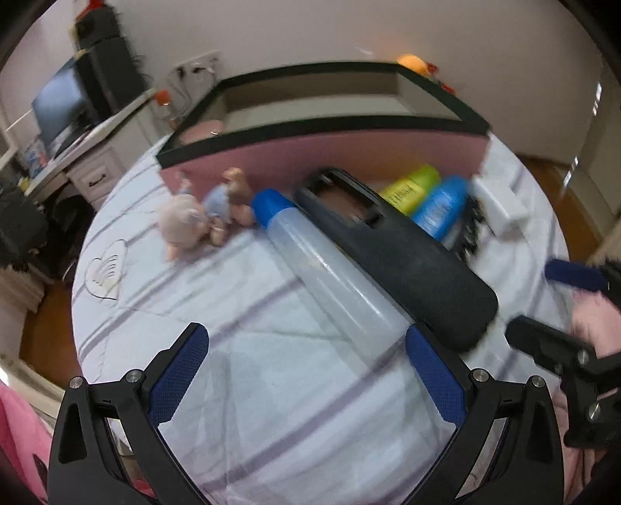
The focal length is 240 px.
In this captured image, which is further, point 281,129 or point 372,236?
point 281,129

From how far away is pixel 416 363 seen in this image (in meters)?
0.093

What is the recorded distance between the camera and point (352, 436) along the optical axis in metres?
0.085

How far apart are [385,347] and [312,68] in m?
0.364

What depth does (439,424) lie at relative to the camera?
80mm

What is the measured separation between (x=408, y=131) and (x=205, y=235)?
167 millimetres

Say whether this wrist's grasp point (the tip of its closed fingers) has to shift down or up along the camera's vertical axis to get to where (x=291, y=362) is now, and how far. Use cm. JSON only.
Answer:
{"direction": "down", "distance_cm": 1.9}

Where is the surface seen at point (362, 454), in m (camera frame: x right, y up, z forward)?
(0.026, -0.091, 0.078)

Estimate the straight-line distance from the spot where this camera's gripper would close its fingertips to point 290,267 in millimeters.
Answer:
32

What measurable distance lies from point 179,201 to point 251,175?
5.8cm

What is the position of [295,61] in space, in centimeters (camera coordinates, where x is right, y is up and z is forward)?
(-4.6, 90.0, 84.3)

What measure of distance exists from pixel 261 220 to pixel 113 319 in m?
0.137

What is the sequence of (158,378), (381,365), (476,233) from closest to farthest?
(158,378)
(381,365)
(476,233)

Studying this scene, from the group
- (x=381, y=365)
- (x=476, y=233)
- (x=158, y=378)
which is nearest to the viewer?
(x=158, y=378)

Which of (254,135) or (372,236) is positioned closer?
(372,236)

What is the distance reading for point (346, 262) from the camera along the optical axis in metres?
0.124

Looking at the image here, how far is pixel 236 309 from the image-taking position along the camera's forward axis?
0.131 metres

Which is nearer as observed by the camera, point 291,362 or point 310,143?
point 291,362

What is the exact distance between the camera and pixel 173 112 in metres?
0.838

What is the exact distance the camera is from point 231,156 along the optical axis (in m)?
0.157

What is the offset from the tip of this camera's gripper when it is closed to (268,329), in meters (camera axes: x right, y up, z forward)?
(-0.020, -0.005, -0.008)

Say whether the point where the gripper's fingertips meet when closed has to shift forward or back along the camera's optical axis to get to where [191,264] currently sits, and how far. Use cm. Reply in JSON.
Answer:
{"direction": "forward", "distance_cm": 2.2}

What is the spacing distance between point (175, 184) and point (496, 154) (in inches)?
13.47

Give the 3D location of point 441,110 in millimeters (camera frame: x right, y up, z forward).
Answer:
(150, 159, 196)

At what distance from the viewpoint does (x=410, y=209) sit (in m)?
0.149

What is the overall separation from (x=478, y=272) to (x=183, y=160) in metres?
0.221

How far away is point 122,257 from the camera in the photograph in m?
0.164
